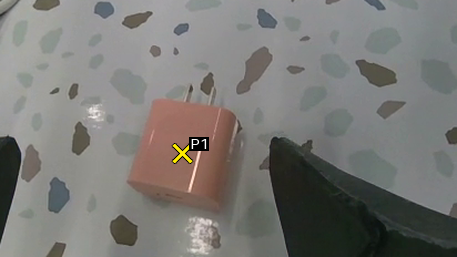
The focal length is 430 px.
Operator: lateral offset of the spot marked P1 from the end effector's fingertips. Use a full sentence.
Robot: Seen from the wrist camera, the spot marked P1 is offset from the fingertips by 15 mm to the right.
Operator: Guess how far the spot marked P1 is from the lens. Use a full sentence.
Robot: Relative to the camera, the spot marked P1 sits at a depth of 191 mm.
